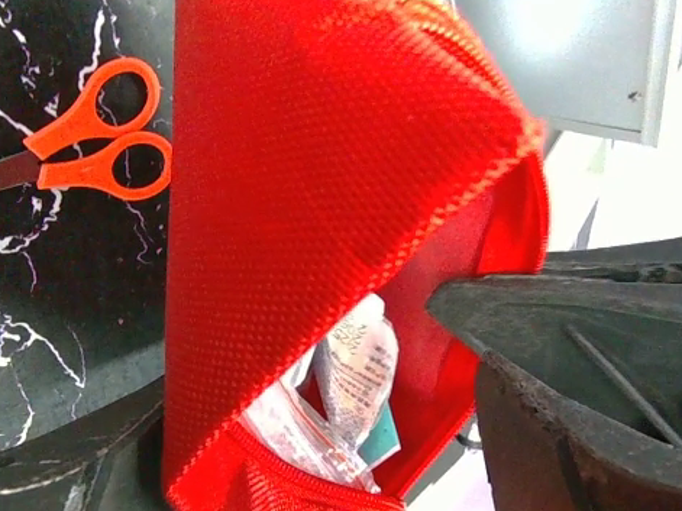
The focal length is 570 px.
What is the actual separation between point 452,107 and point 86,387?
0.188m

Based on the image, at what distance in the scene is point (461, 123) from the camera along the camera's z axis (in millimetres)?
63

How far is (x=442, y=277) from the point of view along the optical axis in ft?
0.510

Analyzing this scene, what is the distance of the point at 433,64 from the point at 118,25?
5.70 inches

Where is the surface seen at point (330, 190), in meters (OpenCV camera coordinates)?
(-0.001, -0.008, 0.072)

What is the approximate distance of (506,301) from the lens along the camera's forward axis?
0.144 metres

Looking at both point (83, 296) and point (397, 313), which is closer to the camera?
point (397, 313)

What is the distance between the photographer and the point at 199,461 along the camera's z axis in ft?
0.285

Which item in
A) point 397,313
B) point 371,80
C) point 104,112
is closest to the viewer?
point 371,80

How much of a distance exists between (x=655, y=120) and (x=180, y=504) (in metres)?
0.285

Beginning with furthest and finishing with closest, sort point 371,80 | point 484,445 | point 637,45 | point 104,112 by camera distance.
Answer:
point 637,45
point 104,112
point 484,445
point 371,80

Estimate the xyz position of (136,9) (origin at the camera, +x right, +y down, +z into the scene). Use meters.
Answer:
(-0.064, -0.077, 0.182)

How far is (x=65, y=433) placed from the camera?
87 millimetres

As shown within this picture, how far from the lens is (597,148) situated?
531 millimetres

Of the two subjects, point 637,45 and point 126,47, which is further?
point 637,45

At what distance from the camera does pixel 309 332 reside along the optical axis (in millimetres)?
71

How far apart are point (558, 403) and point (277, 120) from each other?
0.068 m

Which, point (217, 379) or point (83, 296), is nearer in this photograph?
point (217, 379)

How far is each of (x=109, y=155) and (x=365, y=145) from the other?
141 millimetres

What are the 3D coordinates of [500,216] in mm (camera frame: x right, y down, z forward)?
(40, -10, 141)

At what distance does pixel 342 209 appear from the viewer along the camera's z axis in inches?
2.77

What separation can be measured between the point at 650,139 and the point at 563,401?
0.241 meters

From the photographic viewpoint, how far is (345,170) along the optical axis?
7.1 centimetres
